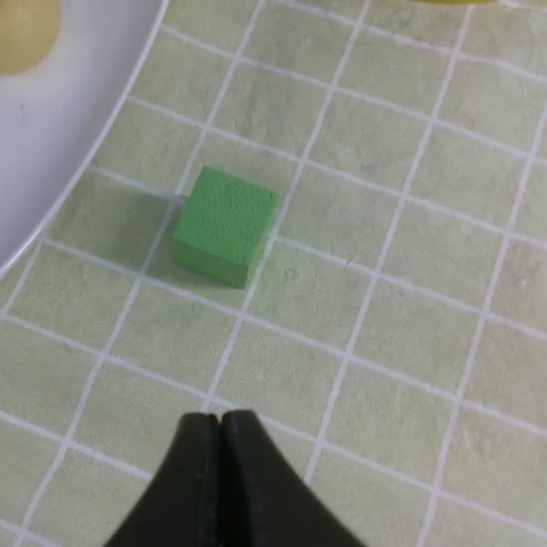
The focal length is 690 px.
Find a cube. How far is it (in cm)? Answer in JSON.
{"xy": [226, 225], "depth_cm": 27.5}
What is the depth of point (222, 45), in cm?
34.0
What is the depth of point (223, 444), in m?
0.10
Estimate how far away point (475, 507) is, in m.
0.28
